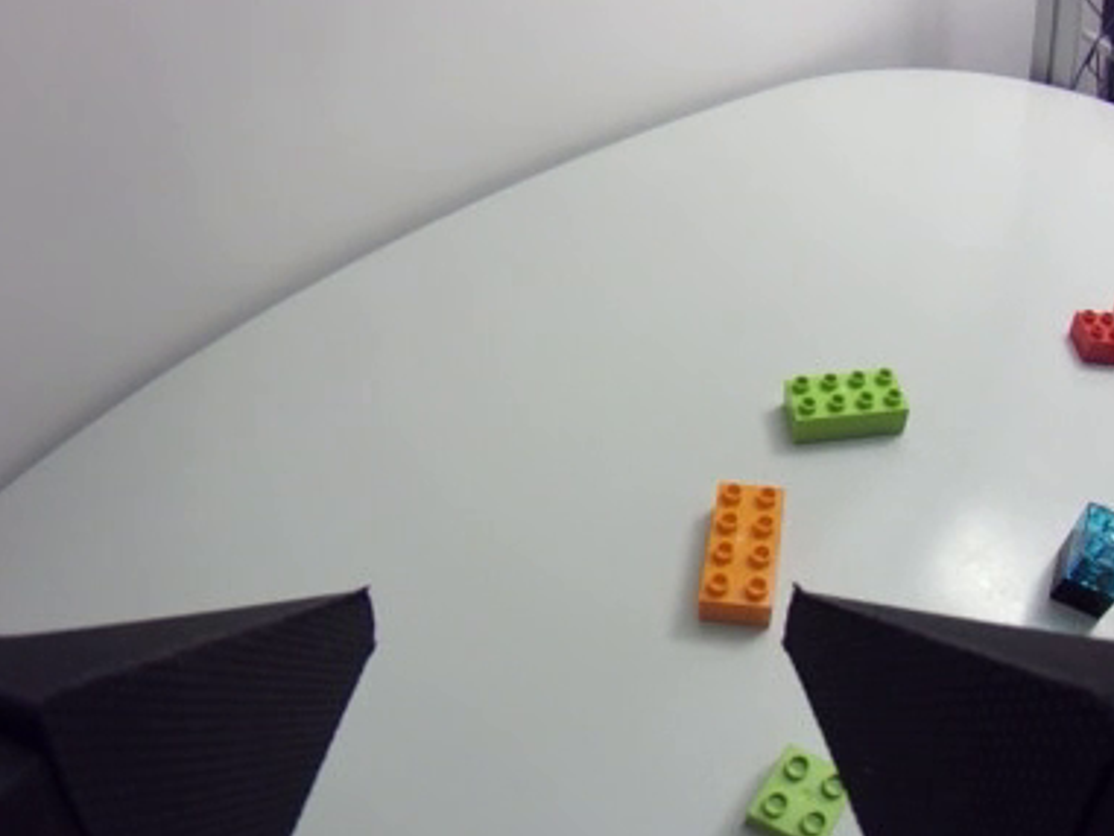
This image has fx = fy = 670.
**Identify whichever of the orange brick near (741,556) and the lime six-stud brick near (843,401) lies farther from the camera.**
lime six-stud brick

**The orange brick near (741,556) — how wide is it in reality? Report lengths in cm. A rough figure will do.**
3

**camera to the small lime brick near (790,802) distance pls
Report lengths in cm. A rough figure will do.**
20

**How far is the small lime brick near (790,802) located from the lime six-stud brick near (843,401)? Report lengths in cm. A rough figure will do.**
20

